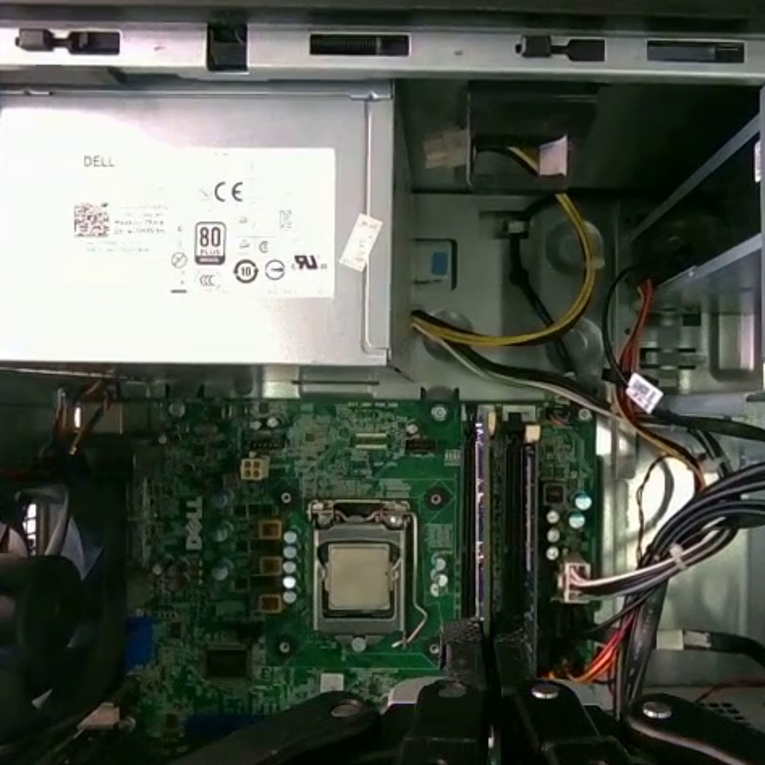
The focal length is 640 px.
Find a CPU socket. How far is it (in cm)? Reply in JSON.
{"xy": [361, 534], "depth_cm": 31.6}
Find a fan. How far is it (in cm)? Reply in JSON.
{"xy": [46, 605], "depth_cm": 21.8}
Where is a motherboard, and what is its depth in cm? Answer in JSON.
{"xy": [308, 534], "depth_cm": 31.8}
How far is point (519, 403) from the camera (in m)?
0.324
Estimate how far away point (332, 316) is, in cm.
18.1
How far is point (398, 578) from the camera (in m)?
0.316
